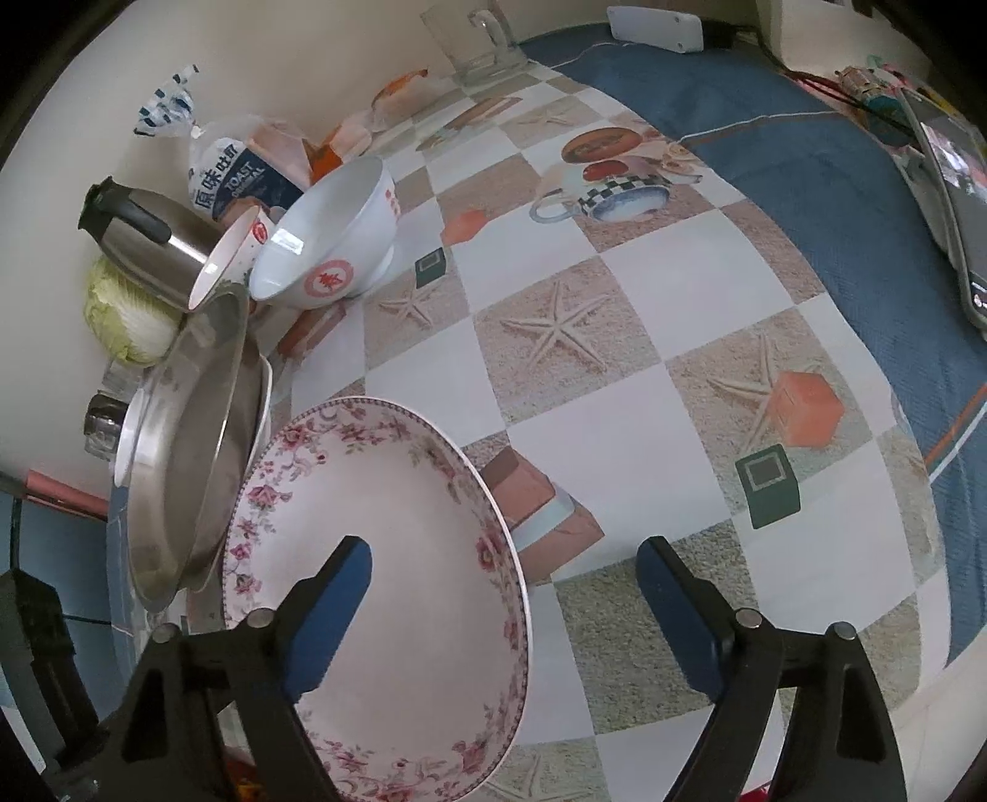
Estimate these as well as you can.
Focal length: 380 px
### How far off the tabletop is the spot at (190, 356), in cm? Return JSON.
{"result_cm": 5.0}

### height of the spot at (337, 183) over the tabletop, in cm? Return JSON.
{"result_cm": 4.8}

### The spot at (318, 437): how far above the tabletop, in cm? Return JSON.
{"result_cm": 2.0}

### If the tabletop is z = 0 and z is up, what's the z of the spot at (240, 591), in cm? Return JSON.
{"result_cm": 2.3}

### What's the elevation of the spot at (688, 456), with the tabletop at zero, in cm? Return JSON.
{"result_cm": 0.0}

